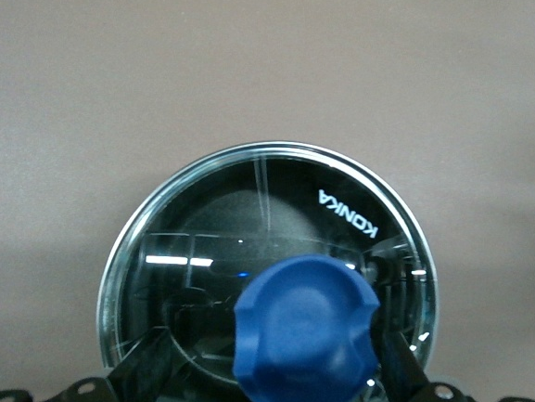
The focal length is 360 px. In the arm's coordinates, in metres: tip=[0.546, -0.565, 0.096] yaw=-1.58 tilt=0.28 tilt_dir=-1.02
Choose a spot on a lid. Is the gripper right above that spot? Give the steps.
Lid: at (252, 206)
Where the gripper would land: (277, 351)
Gap right in the image ~ -0.008 m
Gap up in the image ~ 0.070 m
Image right, in the arm's axes = (cos(yaw), sin(yaw)) = (cos(-1.58), sin(-1.58)) = (-0.009, -1.000)
Image up, in the arm's axes = (-sin(yaw), cos(yaw)) = (1.000, -0.009)
Move = gap right * image right + gap up * image up = -0.008 * (-0.009, -1.000) + 0.070 * (1.000, -0.009) = (0.070, 0.007) m
New position = tip + move = (0.546, -0.565) + (0.070, 0.007) = (0.616, -0.558) m
Distance to move = sqrt(0.070**2 + 0.007**2) = 0.070 m
Lined up (within 0.02 m)? 0.070 >= 0.02, so no
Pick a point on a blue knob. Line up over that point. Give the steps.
Blue knob: at (306, 357)
Where the gripper would land: (277, 351)
Gap right in the image ~ 0.005 m
Gap up in the image ~ 0.008 m
Image right, in the arm's axes = (cos(yaw), sin(yaw)) = (cos(-1.58), sin(-1.58)) = (-0.009, -1.000)
Image up, in the arm's axes = (-sin(yaw), cos(yaw)) = (1.000, -0.009)
Move = gap right * image right + gap up * image up = 0.005 * (-0.009, -1.000) + 0.008 * (1.000, -0.009) = (0.008, -0.005) m
New position = tip + move = (0.546, -0.565) + (0.008, -0.005) = (0.554, -0.570) m
Distance to move = sqrt(0.008**2 + (-0.005)**2) = 0.009 m
Lined up already (within 0.02 m)? 0.009 < 0.02, so yes
